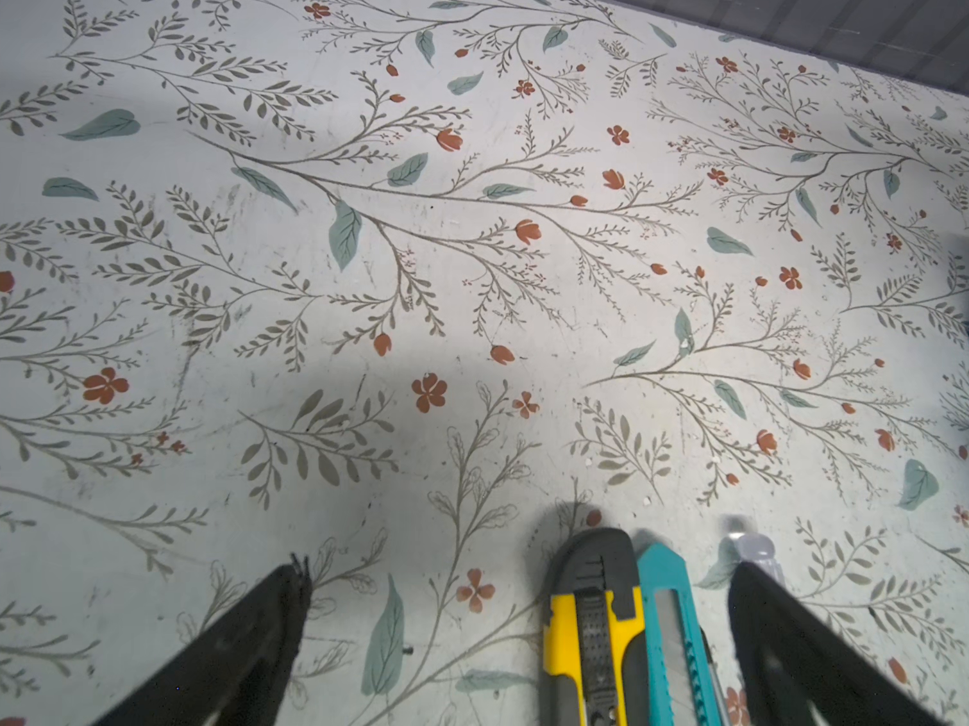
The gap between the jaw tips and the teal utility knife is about 13.3 cm.
